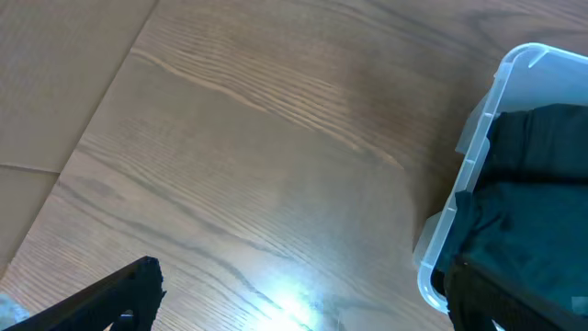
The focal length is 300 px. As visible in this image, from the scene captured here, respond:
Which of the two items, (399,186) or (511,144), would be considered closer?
(511,144)

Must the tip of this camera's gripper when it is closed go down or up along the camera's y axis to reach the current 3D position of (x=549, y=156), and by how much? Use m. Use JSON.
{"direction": "up", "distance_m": 0.044}

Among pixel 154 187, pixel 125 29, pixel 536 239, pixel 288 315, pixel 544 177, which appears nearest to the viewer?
pixel 536 239

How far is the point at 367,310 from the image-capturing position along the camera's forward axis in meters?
0.399

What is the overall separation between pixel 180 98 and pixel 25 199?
30.7 centimetres

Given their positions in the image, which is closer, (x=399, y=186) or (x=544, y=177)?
(x=544, y=177)

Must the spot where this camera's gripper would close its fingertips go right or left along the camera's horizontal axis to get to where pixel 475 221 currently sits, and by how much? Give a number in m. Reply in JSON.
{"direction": "right", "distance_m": 0.174}

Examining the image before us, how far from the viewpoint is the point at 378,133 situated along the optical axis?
439 mm

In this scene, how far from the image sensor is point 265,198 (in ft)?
1.470

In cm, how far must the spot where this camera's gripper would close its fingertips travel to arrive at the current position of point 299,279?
34.8

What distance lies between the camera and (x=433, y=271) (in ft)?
0.920

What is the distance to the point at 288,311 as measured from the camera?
0.414 metres

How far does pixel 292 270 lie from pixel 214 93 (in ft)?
1.007

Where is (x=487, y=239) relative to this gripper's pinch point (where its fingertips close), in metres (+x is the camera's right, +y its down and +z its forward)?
(0.184, 0.037, 0.188)

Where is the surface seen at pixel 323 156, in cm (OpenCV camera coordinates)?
(4.1, -1.4, 44.6)

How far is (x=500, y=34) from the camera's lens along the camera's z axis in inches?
17.27

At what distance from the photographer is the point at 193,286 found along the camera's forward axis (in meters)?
0.441

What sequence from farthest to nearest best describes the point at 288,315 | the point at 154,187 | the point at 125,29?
the point at 125,29 > the point at 154,187 > the point at 288,315

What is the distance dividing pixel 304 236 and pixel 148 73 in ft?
1.281

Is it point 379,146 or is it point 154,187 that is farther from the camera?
point 154,187

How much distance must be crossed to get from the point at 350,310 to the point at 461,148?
0.267 meters

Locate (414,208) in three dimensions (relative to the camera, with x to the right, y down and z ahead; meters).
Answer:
(0.165, 0.059, 0.413)

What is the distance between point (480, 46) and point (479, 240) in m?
0.310

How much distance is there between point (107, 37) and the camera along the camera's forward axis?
1.660 feet

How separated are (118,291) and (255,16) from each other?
52.0 cm

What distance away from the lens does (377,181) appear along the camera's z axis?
1.402 feet

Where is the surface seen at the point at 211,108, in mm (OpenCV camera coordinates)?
(-138, -94, 489)
